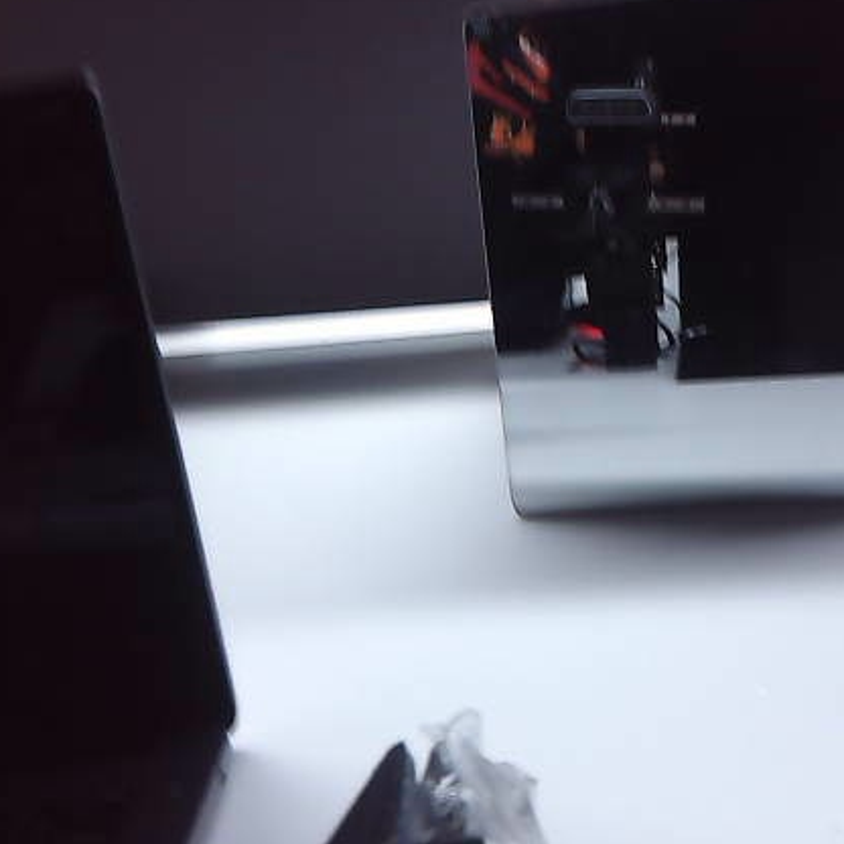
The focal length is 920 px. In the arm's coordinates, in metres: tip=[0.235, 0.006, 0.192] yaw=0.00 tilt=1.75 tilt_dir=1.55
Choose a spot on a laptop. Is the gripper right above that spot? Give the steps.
Laptop: pixel (41, 705)
Going straight down, the gripper lands: below the picture
Error right in the picture ≈ -0.170 m
Error up in the picture ≈ 0.180 m
Picture right, in the arm's axes = (cos(yaw), sin(yaw)) = (cos(0.00), sin(0.00)) = (1.000, 0.000)
Picture up, in the arm's axes = (-sin(yaw), cos(yaw)) = (0.000, 1.000)
Move = error right × picture right + error up × picture up = -0.170 × (1.000, 0.000) + 0.180 × (0.000, 1.000) = (-0.170, 0.180) m
New position = tip + move = (0.235, 0.006) + (-0.170, 0.180) = (0.065, 0.186) m
Distance to move = √((-0.170)² + 0.180²) = 0.248 m
Lined up (within 0.02 m)? 0.248 ≥ 0.02, so no
